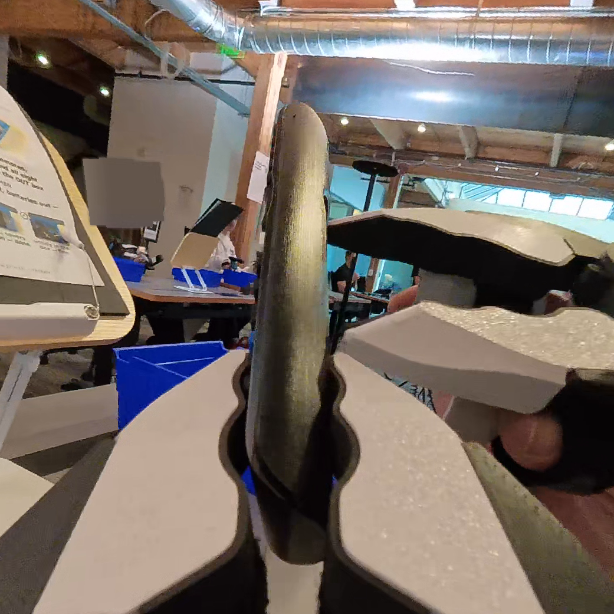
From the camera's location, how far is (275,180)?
16.7 cm

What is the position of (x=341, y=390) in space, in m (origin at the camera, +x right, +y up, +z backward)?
(0.008, -0.021, -0.107)

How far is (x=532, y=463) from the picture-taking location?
135 mm

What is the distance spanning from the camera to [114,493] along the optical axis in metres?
0.075

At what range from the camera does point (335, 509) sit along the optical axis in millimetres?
73

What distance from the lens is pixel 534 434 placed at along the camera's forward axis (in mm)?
133

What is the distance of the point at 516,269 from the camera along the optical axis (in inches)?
6.96

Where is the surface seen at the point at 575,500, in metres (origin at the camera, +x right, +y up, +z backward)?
(0.103, -0.076, -0.175)

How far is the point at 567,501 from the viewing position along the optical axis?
17.6cm

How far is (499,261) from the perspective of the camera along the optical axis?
6.99 inches

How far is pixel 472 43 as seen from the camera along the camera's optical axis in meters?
3.803
